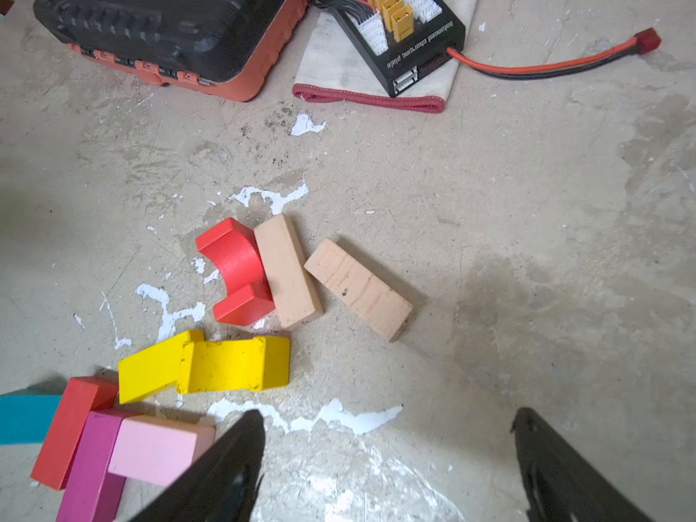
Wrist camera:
After turning the image a quarter turn counterclockwise, would the plain tan wooden block at (342, 274) sit below or above the yellow block at (148, 370)? -> Above
Which way, right or left in the camera's view, would the yellow block at (148, 370) move if kicked on the side turned toward the plain tan wooden block at (342, 274)? -> Left
Scanning upward from the bottom edge of the image, which of the plain tan wooden block at (342, 274) or the yellow block at (148, 370) do you hit first? -> The yellow block
